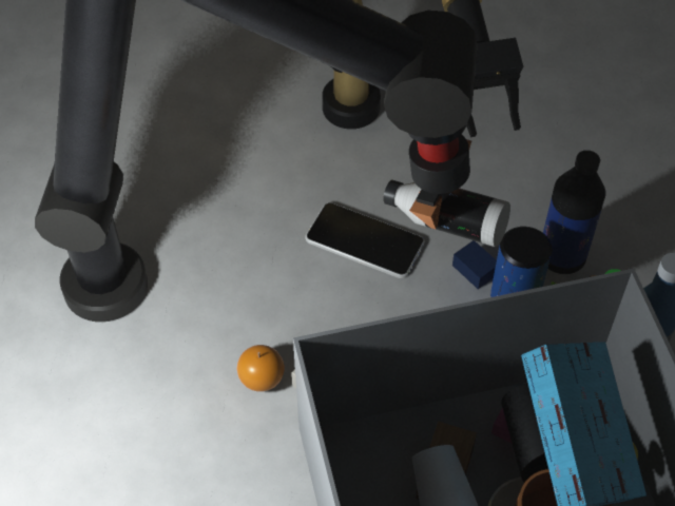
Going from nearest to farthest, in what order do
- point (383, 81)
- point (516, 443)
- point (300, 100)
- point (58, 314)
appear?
point (383, 81)
point (516, 443)
point (58, 314)
point (300, 100)

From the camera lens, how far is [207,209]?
5.417 feet

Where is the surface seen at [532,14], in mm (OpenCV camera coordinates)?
(318, -391, 1883)

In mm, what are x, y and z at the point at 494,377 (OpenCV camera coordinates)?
(197, 157, 1451)

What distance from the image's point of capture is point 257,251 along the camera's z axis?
1.608m

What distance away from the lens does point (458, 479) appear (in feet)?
4.271

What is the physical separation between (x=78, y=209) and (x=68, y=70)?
0.717ft

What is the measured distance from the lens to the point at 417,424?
1.448 m

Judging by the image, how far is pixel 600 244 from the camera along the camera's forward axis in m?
1.613

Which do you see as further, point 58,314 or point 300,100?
point 300,100

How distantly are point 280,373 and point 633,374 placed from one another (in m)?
0.433

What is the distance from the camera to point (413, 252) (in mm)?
1596

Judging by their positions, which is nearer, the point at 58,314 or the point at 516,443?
the point at 516,443

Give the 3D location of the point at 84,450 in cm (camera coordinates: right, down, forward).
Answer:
(-31.4, 24.5, 143.2)

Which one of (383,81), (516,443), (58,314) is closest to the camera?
(383,81)

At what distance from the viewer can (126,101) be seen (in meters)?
1.773

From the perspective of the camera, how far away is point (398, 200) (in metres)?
1.342

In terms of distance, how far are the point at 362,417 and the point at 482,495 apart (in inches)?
7.02

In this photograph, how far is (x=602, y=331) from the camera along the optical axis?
4.654 ft

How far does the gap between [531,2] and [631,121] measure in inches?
11.49

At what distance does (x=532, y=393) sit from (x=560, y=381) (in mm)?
40

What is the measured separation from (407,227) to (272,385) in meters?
0.326
